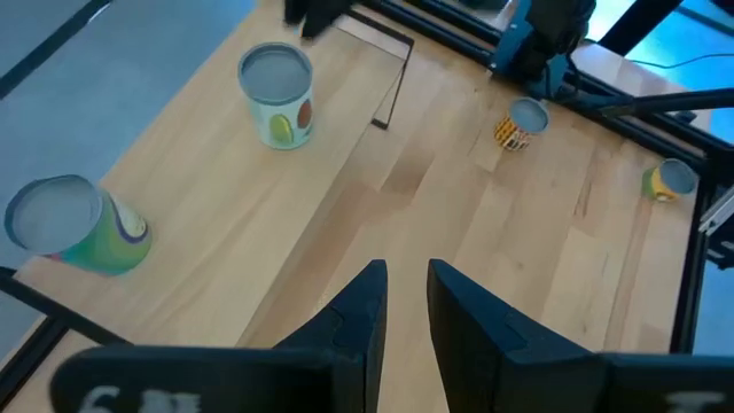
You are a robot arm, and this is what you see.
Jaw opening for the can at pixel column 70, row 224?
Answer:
Roughly 2.3 in.
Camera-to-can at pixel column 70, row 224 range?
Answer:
Roughly 10.2 in.
